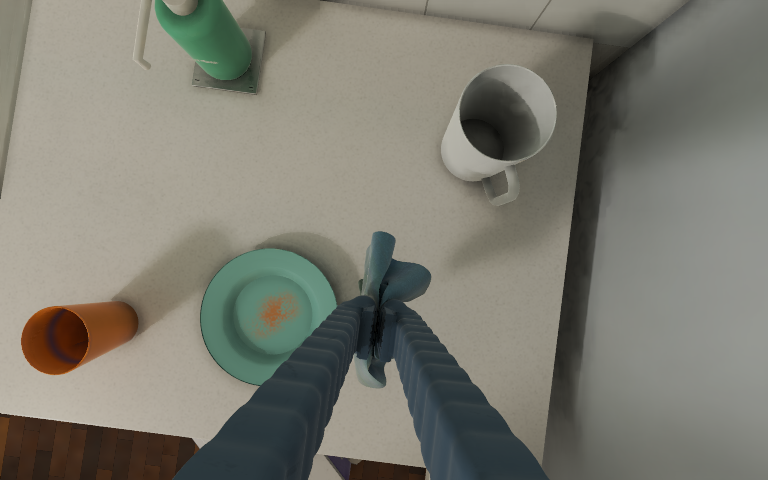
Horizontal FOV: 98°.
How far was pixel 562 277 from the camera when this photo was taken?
464 mm

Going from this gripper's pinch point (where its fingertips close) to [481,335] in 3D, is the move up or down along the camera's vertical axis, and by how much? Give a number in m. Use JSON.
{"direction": "down", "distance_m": 0.056}

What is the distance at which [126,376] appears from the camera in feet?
1.489

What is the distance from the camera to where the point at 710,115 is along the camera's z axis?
1.129 feet

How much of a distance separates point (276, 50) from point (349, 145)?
0.167 metres

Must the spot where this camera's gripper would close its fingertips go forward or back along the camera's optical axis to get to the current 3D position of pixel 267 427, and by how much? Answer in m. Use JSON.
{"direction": "back", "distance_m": 0.201}

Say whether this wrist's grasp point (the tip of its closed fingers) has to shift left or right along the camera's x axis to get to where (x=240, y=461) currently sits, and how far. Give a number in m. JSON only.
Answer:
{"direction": "left", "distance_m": 0.027}

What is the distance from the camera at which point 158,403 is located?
0.454 metres

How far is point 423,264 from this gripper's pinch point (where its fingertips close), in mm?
184

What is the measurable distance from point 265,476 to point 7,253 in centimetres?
61.7

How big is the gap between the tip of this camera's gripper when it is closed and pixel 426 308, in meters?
0.180

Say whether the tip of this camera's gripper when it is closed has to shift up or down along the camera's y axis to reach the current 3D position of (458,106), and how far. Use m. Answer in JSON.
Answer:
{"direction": "up", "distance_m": 0.209}

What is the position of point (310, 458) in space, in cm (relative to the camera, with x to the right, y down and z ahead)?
(-2.5, 7.4, 11.3)

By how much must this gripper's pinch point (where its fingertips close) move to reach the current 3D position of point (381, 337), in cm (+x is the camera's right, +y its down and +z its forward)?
(0.4, 0.4, -2.0)

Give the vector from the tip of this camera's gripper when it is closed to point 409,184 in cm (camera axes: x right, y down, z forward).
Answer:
(4.2, -15.3, 17.1)

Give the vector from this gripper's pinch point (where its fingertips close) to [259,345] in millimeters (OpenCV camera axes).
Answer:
(-162, 67, 158)

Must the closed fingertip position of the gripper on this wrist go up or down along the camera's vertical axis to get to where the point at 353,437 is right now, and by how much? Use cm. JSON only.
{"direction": "down", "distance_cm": 19.3}

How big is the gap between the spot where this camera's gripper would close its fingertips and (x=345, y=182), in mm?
235

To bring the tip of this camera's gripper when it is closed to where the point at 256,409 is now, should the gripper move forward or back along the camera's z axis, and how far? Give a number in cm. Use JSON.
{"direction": "back", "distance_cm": 19.2}

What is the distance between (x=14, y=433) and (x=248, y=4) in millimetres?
1903
